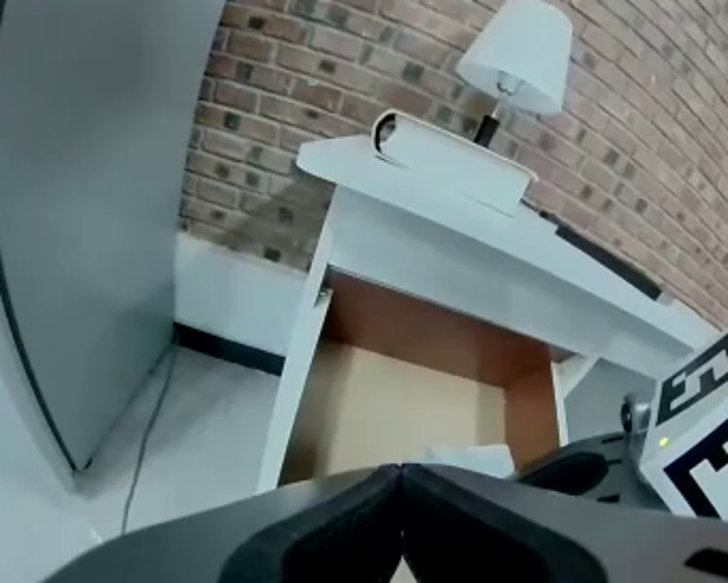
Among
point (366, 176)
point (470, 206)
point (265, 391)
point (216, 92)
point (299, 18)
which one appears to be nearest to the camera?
point (366, 176)

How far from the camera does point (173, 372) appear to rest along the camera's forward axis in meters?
0.85

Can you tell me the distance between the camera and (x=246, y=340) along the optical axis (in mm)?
944

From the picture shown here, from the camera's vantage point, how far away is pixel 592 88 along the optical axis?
616mm

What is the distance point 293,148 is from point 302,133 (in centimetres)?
4.0

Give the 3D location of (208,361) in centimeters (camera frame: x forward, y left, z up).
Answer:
(92.5, 47.5, -20.8)

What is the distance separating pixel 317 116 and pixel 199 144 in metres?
0.30

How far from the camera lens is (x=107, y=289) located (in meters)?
0.54

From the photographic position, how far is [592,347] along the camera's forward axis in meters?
0.30

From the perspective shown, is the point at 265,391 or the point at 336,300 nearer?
the point at 336,300

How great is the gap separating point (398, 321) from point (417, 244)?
0.11 m

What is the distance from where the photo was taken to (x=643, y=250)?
2.628 ft

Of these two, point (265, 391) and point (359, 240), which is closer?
point (359, 240)

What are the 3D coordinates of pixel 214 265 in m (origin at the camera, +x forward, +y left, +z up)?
(0.855, 0.410, 0.073)

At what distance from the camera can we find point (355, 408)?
352 millimetres

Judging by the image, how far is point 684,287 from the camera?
2.775ft

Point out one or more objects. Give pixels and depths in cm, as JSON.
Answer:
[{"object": "open drawer", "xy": [419, 402], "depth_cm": 37.8}]

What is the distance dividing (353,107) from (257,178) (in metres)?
0.28
